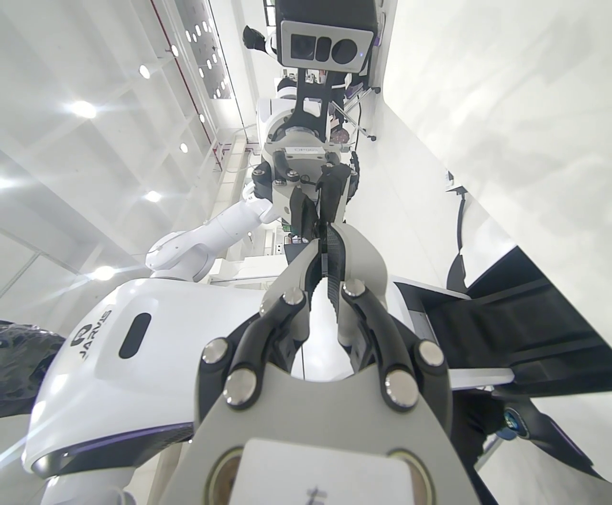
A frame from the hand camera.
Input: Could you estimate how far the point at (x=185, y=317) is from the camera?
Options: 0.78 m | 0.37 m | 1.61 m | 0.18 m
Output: 0.37 m
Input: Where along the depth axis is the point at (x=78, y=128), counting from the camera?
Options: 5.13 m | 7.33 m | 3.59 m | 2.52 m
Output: 3.59 m
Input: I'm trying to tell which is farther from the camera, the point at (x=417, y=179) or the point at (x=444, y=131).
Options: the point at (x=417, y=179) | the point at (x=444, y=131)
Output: the point at (x=417, y=179)
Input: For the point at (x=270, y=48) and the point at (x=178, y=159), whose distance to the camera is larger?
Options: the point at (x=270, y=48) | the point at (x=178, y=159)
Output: the point at (x=178, y=159)
